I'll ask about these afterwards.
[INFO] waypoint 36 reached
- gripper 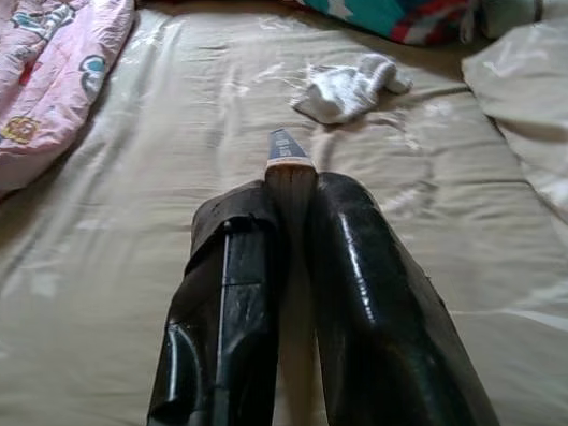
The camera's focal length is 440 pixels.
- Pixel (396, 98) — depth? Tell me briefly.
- Close to 70.6 cm.
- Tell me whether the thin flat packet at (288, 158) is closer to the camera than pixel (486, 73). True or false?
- true
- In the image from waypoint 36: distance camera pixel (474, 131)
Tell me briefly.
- Depth: 62.7 cm.
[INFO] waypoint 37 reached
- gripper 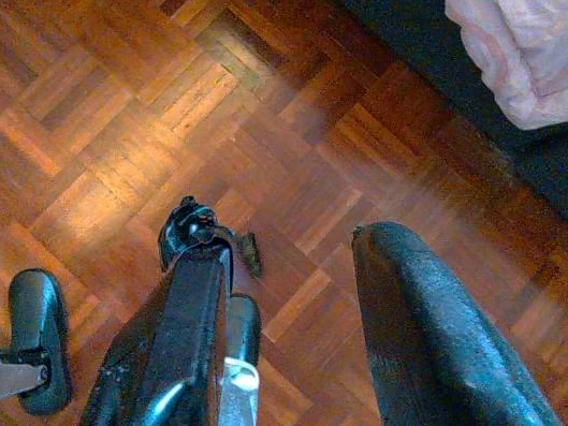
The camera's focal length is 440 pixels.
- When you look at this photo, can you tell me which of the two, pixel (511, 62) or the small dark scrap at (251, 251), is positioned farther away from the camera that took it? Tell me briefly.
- Probably the small dark scrap at (251, 251).
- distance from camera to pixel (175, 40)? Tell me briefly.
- Somewhere near 69.6 cm.
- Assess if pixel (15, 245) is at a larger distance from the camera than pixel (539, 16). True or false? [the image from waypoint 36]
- false
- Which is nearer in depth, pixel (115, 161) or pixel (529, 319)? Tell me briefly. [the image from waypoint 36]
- Pretty sure it's pixel (529, 319).
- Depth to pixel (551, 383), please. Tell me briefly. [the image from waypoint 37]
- The depth is 71.9 cm.
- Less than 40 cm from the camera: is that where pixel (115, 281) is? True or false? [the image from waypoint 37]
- false
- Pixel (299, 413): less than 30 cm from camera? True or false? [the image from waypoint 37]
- false
